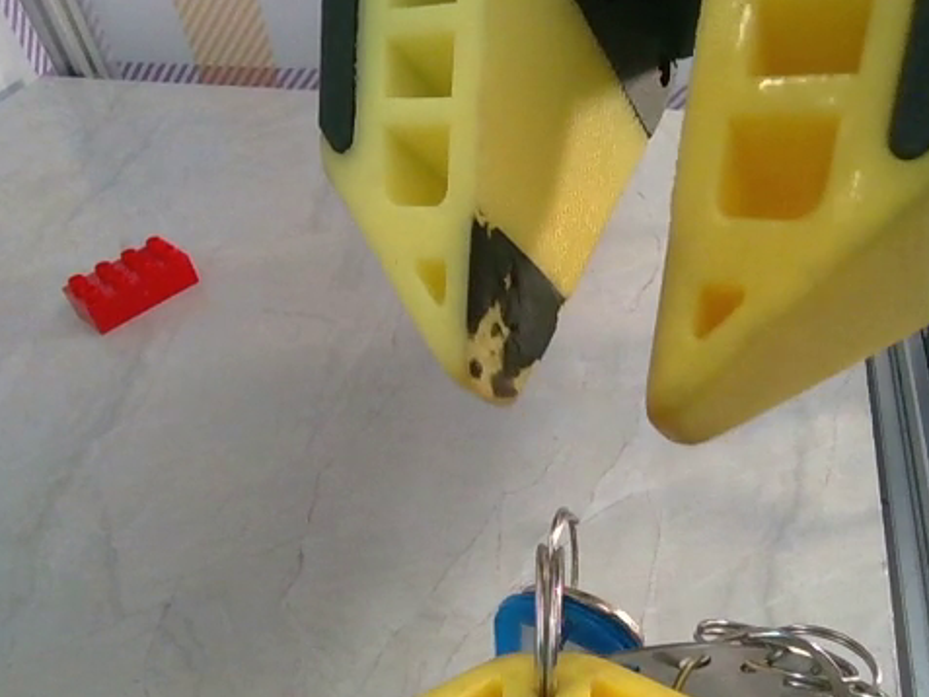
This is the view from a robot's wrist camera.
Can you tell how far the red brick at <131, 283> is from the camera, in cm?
43.2 cm
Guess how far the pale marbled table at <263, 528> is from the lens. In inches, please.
13.0 in
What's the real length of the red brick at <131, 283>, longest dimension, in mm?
67 mm
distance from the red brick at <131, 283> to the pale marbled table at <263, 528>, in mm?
197 mm
